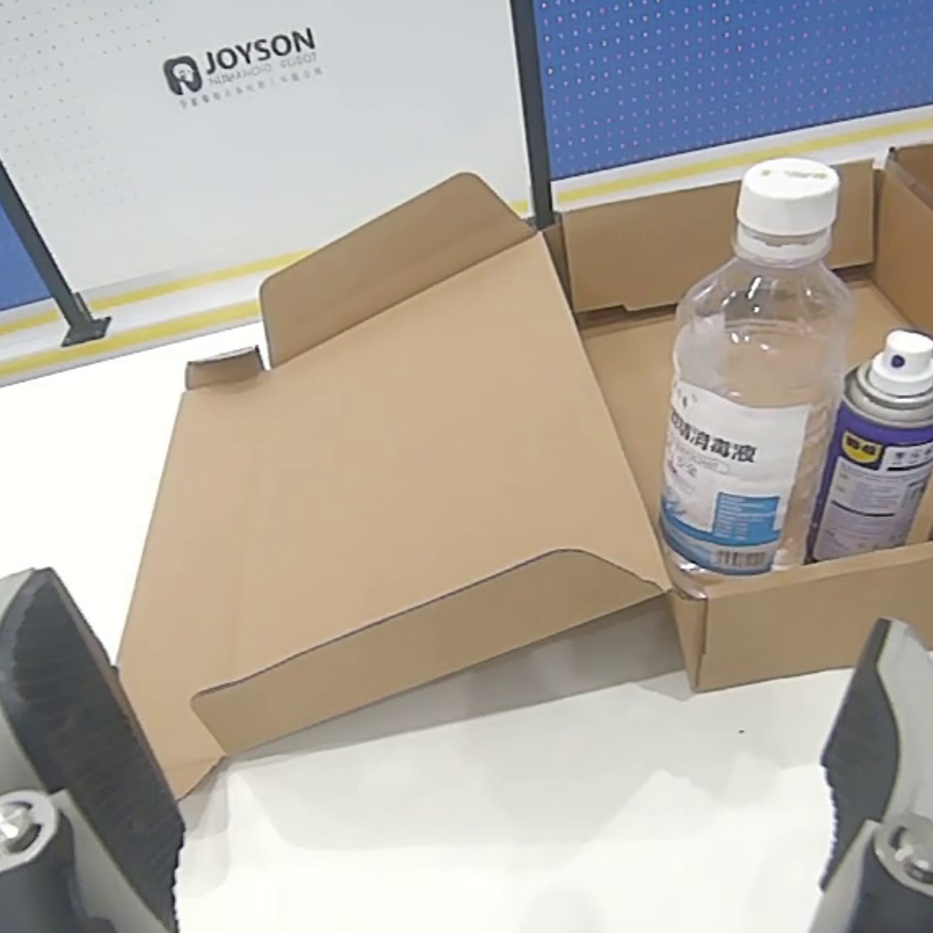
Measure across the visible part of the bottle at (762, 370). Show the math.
Physical size ≈ 5.8 cm
Opposite edges: (674, 362), (840, 378)
Size in the image = √((840 - 674)² + (378 - 362)²) = 167 px
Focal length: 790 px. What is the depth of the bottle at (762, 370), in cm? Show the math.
Depth = focal length · physical size / size in the image = 790 · 5.8 / 167 = 27.4 cm
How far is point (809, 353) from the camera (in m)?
0.270
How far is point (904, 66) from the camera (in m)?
2.228
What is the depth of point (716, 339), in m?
0.277
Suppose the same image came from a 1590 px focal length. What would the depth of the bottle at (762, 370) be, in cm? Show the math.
Depth = focal length · physical size / size in the image = 1590 · 5.8 / 167 = 55.2 cm
